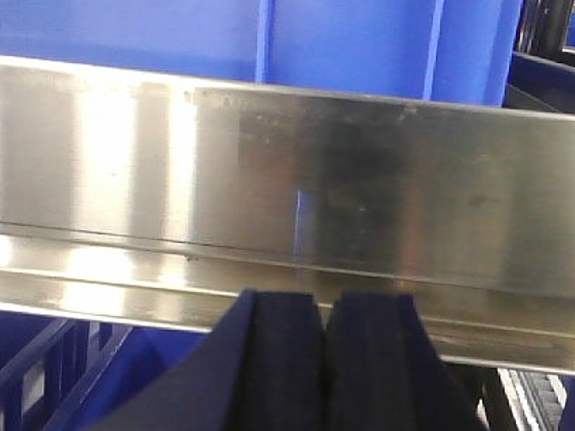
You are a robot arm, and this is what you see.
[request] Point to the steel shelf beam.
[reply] 326,208
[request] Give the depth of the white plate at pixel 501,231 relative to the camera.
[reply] not visible
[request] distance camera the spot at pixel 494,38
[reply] approximately 276 millimetres
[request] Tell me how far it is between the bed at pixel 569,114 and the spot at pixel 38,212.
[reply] bed not visible
